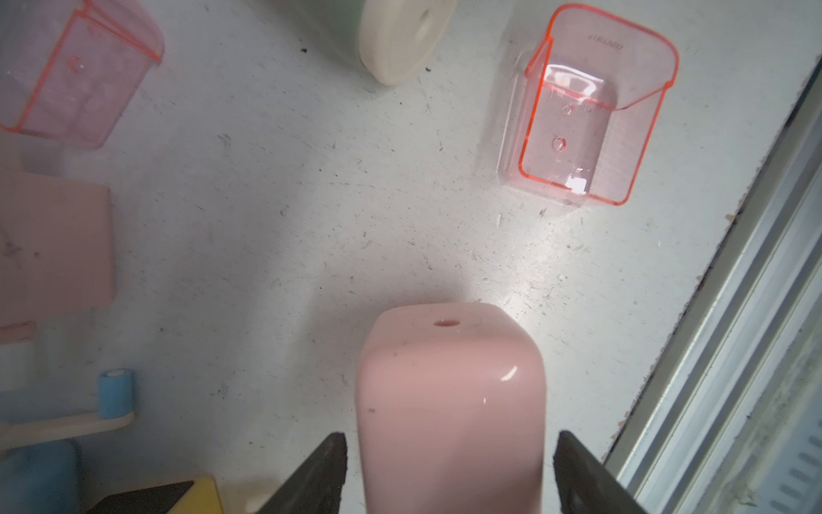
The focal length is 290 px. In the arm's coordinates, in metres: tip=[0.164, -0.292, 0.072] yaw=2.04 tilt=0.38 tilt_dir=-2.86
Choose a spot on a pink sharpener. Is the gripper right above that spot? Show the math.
Pink sharpener: at (450, 391)
Spot straight below the gripper: (437, 439)
Offset right in the image ≈ 0.002 m
Offset up in the image ≈ 0.022 m
Image right, in the arm's axes = (cos(yaw), sin(yaw)) = (cos(2.04), sin(2.04)) = (-0.452, 0.892)
Image up, in the arm's axes = (-sin(yaw), cos(yaw)) = (-0.892, -0.452)
Move = offset right × image right + offset up × image up = 0.002 × (-0.452, 0.892) + 0.022 × (-0.892, -0.452) = (-0.021, -0.008) m
Target = tip + move = (0.164, -0.292) + (-0.021, -0.008) = (0.143, -0.300) m
Length of the move = √((-0.021)² + (-0.008)²) = 0.022 m
Lined up (within 0.02 m)? 0.022 ≥ 0.02, so no
